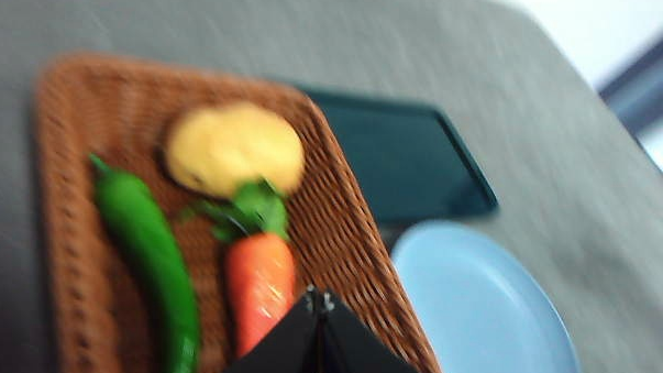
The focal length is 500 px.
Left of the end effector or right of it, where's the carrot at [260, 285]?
left
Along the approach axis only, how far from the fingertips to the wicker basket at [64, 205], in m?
0.106 m
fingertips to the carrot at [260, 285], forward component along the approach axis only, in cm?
13.5 cm
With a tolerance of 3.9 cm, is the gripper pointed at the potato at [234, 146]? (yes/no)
no
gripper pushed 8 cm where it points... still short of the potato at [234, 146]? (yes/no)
yes
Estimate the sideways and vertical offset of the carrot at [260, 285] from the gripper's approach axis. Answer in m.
0.034 m left, then 0.071 m down
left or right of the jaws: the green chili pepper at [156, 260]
left
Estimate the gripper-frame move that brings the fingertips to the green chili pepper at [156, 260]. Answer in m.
0.087 m left, then 0.049 m down, then 0.125 m forward
